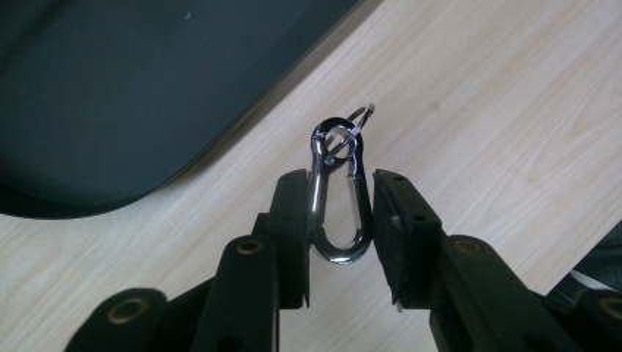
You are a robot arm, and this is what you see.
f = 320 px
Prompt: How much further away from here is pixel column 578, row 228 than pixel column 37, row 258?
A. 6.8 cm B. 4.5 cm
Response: B

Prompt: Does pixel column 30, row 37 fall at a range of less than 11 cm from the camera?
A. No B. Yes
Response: A

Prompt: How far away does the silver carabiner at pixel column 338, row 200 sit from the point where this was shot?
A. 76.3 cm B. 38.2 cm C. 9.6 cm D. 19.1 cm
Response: D

